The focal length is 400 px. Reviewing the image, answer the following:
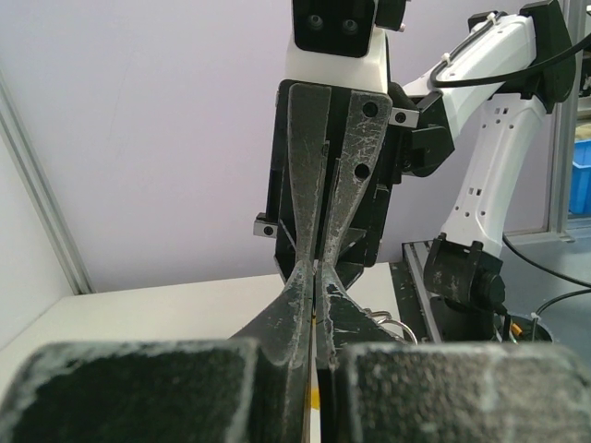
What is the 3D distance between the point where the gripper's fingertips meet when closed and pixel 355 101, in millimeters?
96

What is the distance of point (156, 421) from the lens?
31 millimetres

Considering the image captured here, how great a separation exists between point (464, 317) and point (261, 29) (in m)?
0.577

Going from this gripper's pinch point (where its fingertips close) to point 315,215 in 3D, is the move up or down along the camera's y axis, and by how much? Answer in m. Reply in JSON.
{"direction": "up", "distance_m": 0.021}

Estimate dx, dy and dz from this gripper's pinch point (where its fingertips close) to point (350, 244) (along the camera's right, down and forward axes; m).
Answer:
(0.022, -0.006, 0.065)

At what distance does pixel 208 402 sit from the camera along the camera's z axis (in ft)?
0.103

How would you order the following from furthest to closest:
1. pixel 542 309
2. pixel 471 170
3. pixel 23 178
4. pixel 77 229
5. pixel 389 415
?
1. pixel 77 229
2. pixel 23 178
3. pixel 542 309
4. pixel 471 170
5. pixel 389 415

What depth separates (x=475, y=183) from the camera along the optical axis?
46.2cm

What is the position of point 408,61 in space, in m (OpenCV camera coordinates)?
(0.204, -0.288, 0.704)

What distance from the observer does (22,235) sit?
81.1 cm

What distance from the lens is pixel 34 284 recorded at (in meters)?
0.826

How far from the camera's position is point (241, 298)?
748mm

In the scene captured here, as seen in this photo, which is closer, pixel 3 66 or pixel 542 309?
pixel 542 309

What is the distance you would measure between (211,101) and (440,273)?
528 mm

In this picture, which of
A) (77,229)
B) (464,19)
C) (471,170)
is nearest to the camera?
(471,170)

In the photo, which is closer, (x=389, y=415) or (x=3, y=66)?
(x=389, y=415)

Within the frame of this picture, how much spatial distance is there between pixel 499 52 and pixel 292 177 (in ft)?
1.038

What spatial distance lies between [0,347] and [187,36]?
2.125 feet

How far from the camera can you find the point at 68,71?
77.0 centimetres

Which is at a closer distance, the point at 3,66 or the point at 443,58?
the point at 443,58

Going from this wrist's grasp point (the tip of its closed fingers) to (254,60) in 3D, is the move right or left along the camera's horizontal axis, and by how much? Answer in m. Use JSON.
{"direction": "left", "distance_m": 0.081}

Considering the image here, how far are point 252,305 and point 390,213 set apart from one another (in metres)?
0.328

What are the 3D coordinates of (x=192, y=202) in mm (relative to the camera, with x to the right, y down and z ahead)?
(-211, -39, 841)

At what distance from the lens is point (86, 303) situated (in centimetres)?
84.5

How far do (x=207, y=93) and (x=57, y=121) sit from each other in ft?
1.010

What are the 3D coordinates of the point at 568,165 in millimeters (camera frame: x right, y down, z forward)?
(504, -103, 699)

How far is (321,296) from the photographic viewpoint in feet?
0.350
